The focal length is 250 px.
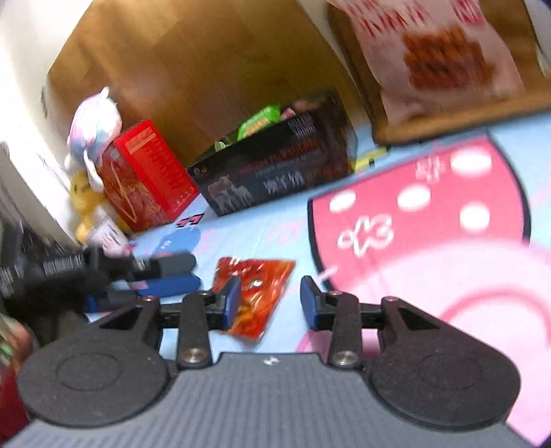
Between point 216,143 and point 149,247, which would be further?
point 149,247

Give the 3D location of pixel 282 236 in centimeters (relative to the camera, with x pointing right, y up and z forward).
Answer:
(1.3, -1.4, 24.0)

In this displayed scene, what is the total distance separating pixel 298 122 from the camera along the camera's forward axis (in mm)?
239

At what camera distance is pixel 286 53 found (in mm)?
335

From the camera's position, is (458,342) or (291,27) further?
(291,27)

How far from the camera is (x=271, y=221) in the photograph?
10.75 inches

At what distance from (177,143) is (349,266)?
1.526 ft

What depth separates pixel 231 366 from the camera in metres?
0.053

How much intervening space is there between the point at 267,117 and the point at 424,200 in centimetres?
22.1

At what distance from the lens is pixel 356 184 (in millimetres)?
242

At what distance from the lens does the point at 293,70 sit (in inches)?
13.93

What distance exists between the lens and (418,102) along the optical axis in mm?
260

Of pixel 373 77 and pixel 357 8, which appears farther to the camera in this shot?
pixel 373 77

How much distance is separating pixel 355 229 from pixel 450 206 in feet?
0.253

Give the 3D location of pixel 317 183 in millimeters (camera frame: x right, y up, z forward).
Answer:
(53, 42, 275)

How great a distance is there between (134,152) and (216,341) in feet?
1.264

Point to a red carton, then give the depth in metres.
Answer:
(144, 179), 0.431 metres

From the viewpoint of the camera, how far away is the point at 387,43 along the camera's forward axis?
9.10 inches
